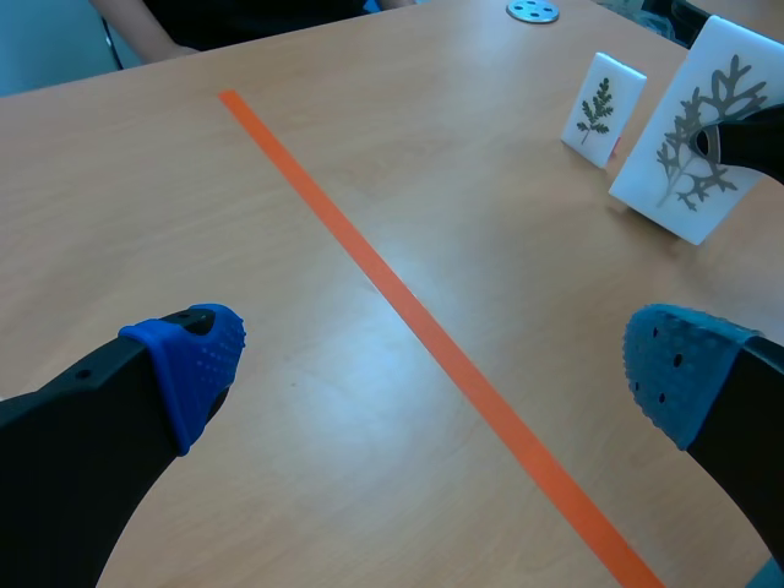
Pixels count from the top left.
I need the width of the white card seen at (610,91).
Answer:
approximately 5.3 centimeters
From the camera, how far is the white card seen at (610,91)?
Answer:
approximately 43.8 centimeters
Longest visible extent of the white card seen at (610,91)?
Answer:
approximately 8.7 centimeters
